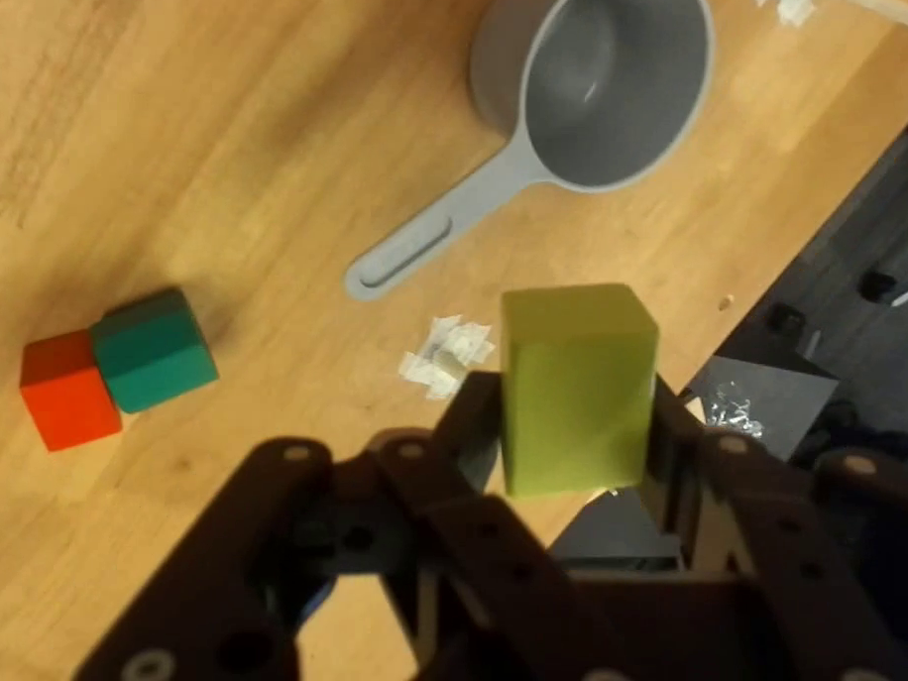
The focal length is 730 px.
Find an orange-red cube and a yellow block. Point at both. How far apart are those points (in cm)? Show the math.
Orange-red cube: pixel (71, 393), depth ≈ 27.2 cm
Yellow block: pixel (578, 404), depth ≈ 13.8 cm
Difference across the image ≈ 16.1 cm
Depth difference = 27.2 - 13.8 = 13.4 cm
Distance = √(difference across the image² + depth difference²) = √(16.1² + 13.4²) = 20.9 cm
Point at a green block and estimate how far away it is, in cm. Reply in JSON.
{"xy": [153, 353], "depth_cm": 27.8}
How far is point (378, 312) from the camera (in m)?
0.350
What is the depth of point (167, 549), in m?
0.369
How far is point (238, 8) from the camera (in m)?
0.263
